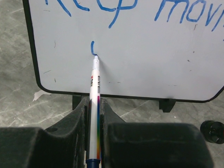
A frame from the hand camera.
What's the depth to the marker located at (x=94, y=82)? 0.151 m
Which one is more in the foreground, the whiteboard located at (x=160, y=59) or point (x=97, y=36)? point (x=97, y=36)
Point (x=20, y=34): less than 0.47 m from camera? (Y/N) Y
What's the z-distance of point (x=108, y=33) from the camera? 0.174 m
